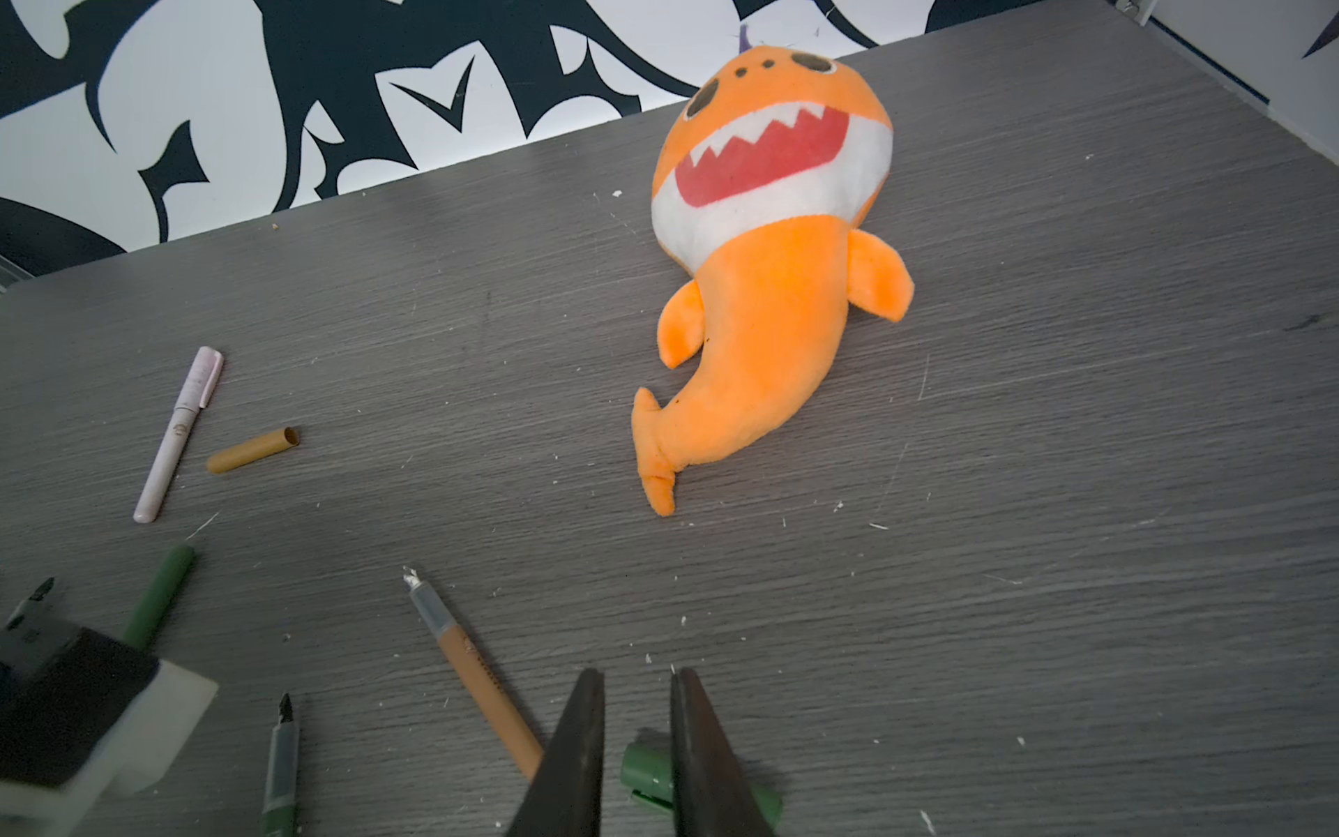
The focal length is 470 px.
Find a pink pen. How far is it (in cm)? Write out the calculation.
Position in the image: (162, 462)
Endpoints: (145, 523), (214, 349)
Apparent size = √((214 - 145)² + (523 - 349)²) = 187 px
Physical size ≈ 13.5 cm
Depth = focal length · physical size / apparent size = 470 · 13.5 / 187 = 33.9 cm
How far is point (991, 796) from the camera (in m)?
0.160
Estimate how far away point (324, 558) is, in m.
0.266
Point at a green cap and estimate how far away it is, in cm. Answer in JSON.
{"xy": [645, 776], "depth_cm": 17.5}
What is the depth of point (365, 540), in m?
0.266
